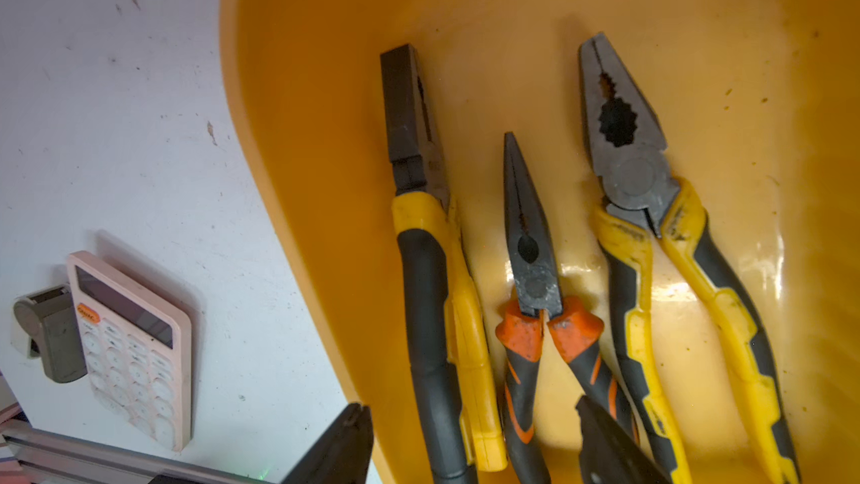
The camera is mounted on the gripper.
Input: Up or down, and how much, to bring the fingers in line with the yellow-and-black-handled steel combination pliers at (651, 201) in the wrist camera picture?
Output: I'd say 4.5 cm up.
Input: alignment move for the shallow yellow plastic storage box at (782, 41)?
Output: You'd go 9.7 cm right and 9.0 cm up.
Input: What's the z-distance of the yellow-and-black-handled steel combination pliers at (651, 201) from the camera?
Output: It's roughly 11.4 cm from the lens.
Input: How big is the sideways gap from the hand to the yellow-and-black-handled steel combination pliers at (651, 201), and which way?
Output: For the yellow-and-black-handled steel combination pliers at (651, 201): 6.2 cm right.
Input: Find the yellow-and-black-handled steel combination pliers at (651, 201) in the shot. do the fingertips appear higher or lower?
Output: The fingertips are lower in the shot.
